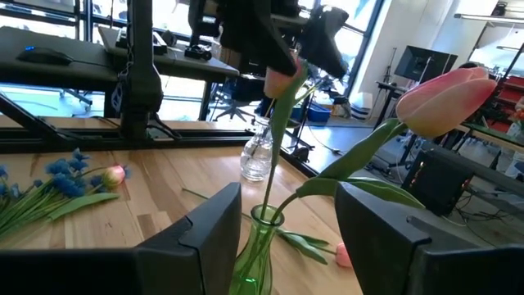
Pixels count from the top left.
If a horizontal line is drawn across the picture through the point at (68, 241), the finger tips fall above it.
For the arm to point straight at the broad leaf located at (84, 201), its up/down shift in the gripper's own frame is 6.1 inches down.
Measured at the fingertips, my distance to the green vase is 8.9 inches.
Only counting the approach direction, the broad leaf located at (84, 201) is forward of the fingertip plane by 9.6 inches.
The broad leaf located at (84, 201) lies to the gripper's left.
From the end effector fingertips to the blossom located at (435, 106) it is 3.7 inches.
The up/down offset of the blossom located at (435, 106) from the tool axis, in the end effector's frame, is 1.1 inches up.
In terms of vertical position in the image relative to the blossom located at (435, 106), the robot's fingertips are further down.
